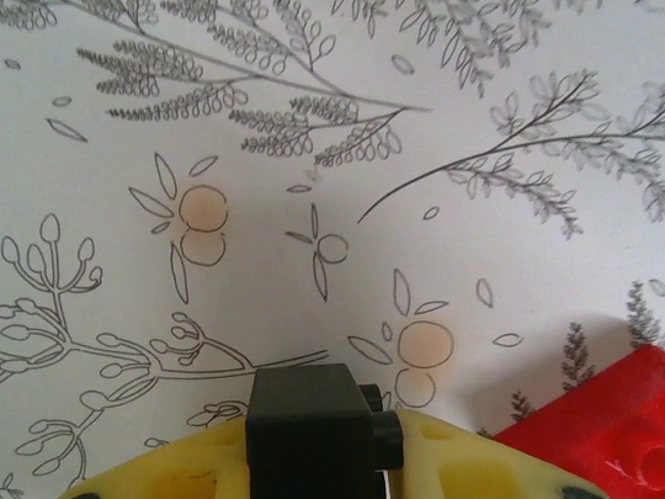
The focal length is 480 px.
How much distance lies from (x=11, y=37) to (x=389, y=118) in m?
0.083

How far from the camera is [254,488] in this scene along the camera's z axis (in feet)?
0.232

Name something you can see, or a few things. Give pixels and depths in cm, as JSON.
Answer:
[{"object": "black lego", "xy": [304, 419], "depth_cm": 7.3}]

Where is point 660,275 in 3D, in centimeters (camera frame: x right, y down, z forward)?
(7.8, 0.6, 11.5)

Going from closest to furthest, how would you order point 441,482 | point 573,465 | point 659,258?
point 441,482, point 573,465, point 659,258

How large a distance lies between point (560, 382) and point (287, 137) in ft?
0.279

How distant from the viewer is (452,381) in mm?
110

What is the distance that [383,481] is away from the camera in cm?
8.2

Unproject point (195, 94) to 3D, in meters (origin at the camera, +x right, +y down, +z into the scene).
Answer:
(-0.030, -0.034, 0.104)

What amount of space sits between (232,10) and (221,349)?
0.244 ft

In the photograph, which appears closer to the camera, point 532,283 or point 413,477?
point 413,477

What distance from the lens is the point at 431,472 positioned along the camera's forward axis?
67 millimetres

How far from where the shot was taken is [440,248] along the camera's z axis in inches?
4.32

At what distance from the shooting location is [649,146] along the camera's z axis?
0.115 m

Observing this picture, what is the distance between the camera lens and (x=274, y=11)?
106mm

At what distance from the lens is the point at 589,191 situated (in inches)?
4.47

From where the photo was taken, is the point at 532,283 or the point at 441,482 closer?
the point at 441,482
